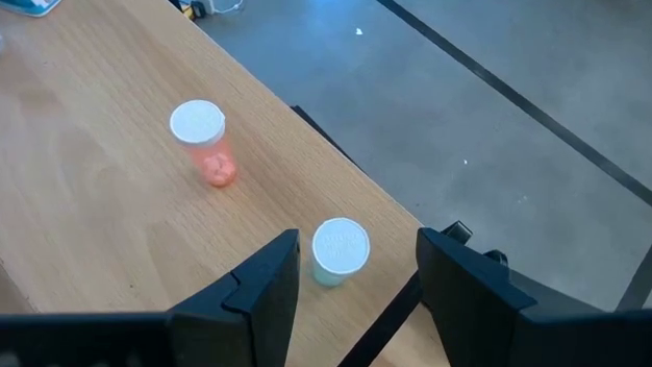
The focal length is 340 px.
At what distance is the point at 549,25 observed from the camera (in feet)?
6.088

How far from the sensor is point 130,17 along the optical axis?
0.934 feet

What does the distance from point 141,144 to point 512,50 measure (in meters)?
1.991

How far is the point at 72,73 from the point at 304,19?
1.619 metres

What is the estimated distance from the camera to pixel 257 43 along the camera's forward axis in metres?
1.599

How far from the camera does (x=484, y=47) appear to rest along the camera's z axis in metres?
1.731

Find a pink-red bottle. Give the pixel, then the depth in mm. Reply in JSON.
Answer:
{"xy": [204, 142], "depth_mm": 170}

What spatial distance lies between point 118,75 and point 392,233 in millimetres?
235

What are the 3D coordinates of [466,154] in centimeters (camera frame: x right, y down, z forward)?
(60.5, -12.4, 144.6)

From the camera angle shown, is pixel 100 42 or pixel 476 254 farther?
pixel 100 42

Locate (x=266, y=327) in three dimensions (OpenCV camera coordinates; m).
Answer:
(-0.012, 0.029, 0.068)

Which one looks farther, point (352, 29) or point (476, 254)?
point (352, 29)

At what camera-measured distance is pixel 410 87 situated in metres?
1.573

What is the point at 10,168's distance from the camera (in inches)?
8.57

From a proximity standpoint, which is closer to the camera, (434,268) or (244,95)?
(434,268)

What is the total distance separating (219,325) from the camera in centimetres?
4.7

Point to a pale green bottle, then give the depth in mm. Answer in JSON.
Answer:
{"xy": [339, 251], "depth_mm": 151}

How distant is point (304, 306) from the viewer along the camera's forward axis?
0.199 metres

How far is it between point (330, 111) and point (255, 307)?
1453mm
